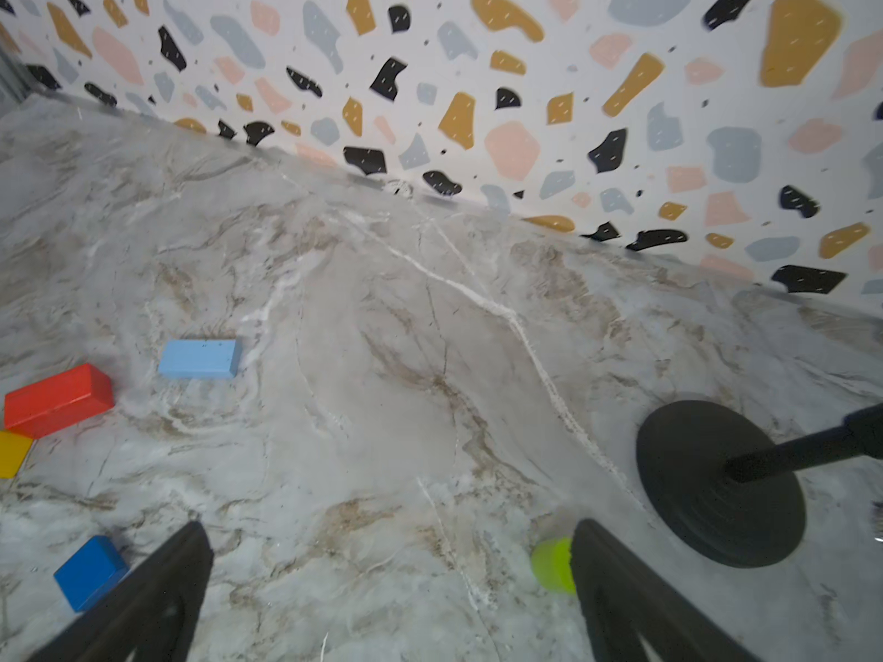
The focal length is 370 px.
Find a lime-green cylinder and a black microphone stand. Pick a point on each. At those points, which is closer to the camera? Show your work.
Lime-green cylinder: at (552, 564), depth ≈ 23.7 cm
Black microphone stand: at (718, 487), depth ≈ 27.4 cm
Comparison: 23.7 < 27.4
Closer: lime-green cylinder
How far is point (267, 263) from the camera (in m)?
0.388
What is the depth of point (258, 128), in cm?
48.4
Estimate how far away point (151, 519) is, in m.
0.273
